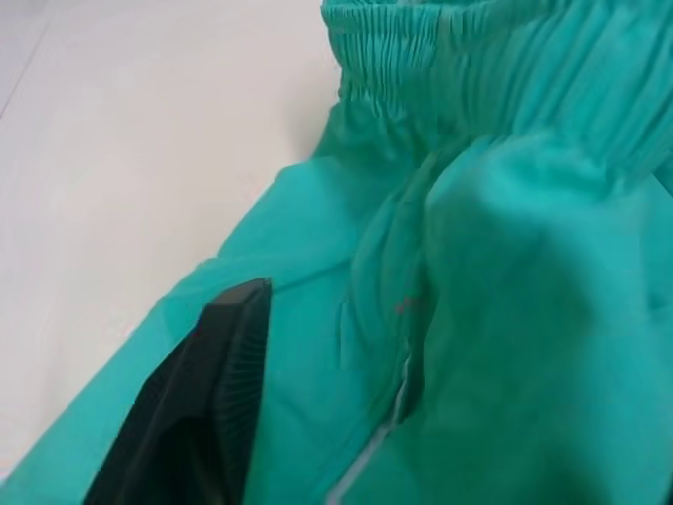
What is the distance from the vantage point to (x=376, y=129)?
158mm

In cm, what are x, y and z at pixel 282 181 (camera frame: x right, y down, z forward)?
(-2.3, -3.1, 17.5)

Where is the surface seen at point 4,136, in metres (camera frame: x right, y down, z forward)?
(-0.231, -0.083, 0.285)

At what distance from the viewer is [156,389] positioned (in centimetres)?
6.7

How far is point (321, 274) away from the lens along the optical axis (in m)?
0.138

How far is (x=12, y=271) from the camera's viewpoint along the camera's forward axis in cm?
20.9

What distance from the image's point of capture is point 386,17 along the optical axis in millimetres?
129

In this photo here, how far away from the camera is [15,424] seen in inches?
6.34

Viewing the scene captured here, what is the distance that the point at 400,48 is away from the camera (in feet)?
0.436

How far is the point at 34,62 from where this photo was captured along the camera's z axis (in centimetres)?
33.8

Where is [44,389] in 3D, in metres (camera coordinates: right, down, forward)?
(-0.121, 0.056, 0.169)

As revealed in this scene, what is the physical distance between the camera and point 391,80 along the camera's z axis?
14.1 centimetres
